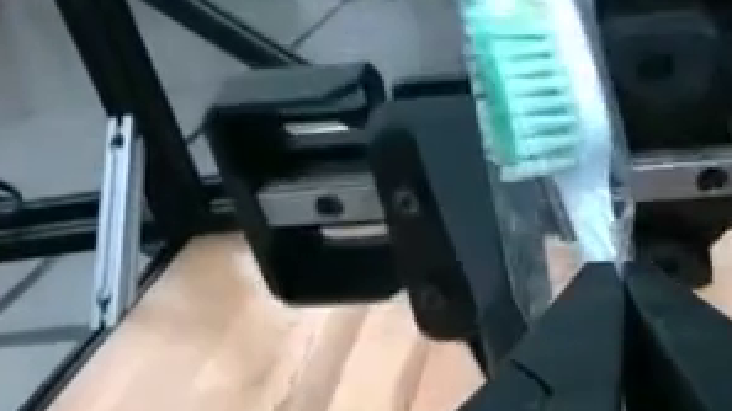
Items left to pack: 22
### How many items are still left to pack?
There are 22 items left to pack.

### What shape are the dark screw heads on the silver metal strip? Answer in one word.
Round

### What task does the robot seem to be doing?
Handling a packaged item

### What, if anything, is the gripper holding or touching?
The gripper is holding a toothbrush in clear plastic wrapping.

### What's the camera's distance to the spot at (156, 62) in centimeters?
65.4 cm

